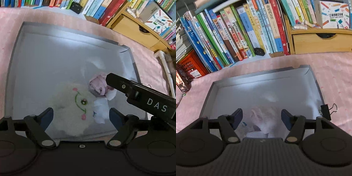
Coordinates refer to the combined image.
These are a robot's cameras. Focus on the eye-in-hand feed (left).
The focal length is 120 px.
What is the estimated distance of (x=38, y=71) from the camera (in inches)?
7.95

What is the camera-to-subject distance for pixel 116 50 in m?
0.323

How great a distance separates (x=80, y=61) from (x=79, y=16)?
0.197 m

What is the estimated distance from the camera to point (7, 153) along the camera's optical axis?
0.043 metres

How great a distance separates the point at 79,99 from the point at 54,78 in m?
0.064

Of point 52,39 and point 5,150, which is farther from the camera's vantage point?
point 52,39

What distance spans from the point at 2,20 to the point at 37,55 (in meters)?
0.149

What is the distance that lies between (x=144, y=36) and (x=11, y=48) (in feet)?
1.503

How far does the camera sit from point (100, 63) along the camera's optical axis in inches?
11.10

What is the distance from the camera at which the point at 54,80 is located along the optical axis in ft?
0.699

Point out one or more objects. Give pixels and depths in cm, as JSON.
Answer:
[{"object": "plush toy", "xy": [72, 108], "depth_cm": 20.9}, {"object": "pink soft toy", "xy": [99, 83], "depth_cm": 21.1}, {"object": "shallow grey box", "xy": [12, 70], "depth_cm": 16.4}]

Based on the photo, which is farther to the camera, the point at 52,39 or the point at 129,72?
the point at 129,72

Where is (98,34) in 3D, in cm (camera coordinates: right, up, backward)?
(3.3, 16.5, -32.8)

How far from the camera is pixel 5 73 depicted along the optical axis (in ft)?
0.557

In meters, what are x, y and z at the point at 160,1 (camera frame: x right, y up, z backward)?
(0.296, 0.337, -0.289)

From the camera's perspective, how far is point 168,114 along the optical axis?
77 mm

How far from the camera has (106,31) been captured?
13.97 inches

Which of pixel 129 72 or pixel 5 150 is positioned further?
pixel 129 72
